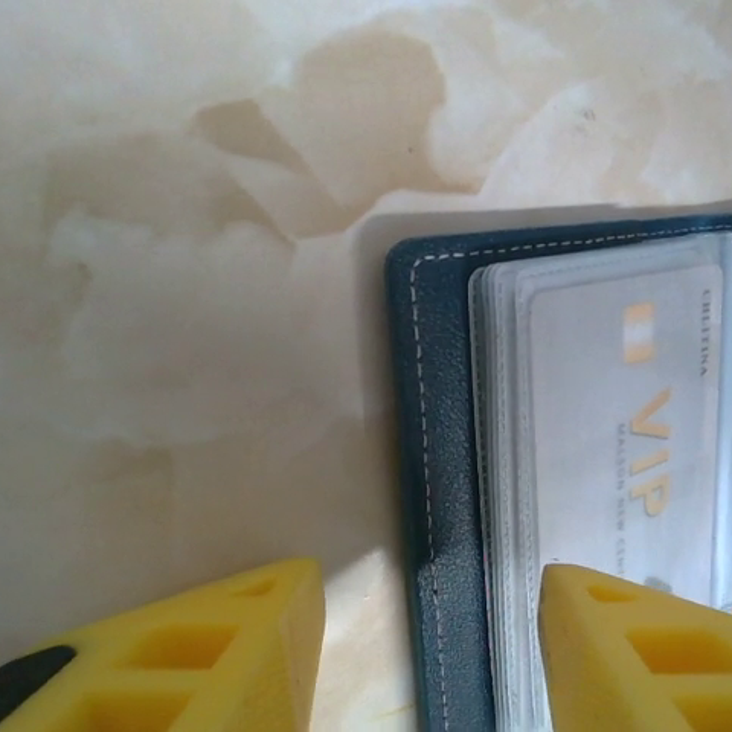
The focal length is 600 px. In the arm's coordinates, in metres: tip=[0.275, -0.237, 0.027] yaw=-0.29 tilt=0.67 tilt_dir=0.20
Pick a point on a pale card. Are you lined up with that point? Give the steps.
Pale card: at (621, 443)
Where the gripper would land, going straight down: (398, 564)
Offset right in the image ≈ 0.044 m
Offset up in the image ≈ 0.017 m
Image right, in the arm's axes = (cos(yaw), sin(yaw)) = (cos(-0.29), sin(-0.29)) = (0.958, -0.286)
Image up, in the arm's axes = (-sin(yaw), cos(yaw)) = (0.286, 0.958)
Move = offset right × image right + offset up × image up = 0.044 × (0.958, -0.286) + 0.017 × (0.286, 0.958) = (0.047, 0.004) m
New position = tip + move = (0.275, -0.237) + (0.047, 0.004) = (0.322, -0.233) m
Length of the move = √(0.047² + 0.004²) = 0.047 m
Lined up (within 0.02 m)? 0.047 ≥ 0.02, so no
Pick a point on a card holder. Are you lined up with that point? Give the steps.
Card holder: at (435, 458)
Where the gripper would land, going straight down: (398, 564)
Offset right in the image ≈ 0.005 m
Offset up in the image ≈ 0.019 m
Image right, in the arm's axes = (cos(yaw), sin(yaw)) = (cos(-0.29), sin(-0.29)) = (0.958, -0.286)
Image up, in the arm's axes = (-sin(yaw), cos(yaw)) = (0.286, 0.958)
Move = offset right × image right + offset up × image up = 0.005 × (0.958, -0.286) + 0.019 × (0.286, 0.958) = (0.010, 0.017) m
New position = tip + move = (0.275, -0.237) + (0.010, 0.017) = (0.285, -0.220) m
Length of the move = √(0.010² + 0.017²) = 0.01972 m
Lined up (within 0.02 m)? 0.01972 < 0.02, so yes
